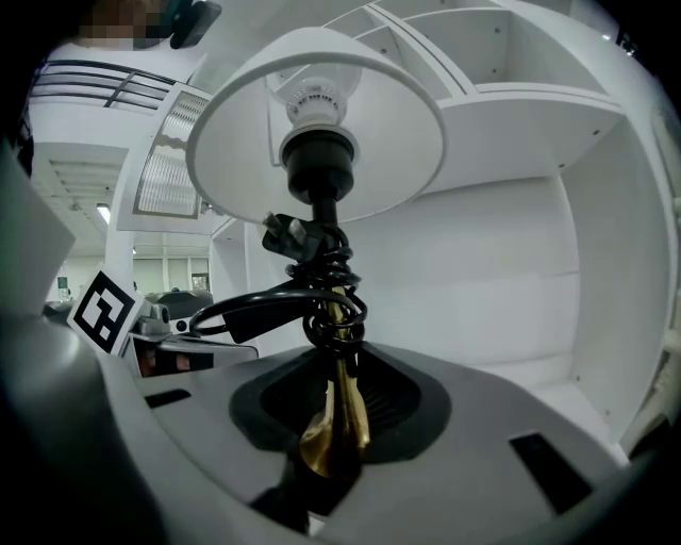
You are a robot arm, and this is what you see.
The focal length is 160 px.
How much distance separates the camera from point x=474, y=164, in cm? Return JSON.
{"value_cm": 18.3}
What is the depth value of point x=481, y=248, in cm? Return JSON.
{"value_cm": 27.8}
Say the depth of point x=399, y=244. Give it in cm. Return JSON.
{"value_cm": 38.1}
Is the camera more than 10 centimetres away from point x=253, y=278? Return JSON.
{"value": true}
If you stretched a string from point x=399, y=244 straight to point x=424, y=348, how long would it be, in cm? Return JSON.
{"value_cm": 27.0}
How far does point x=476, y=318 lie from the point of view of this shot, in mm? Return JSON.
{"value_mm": 288}
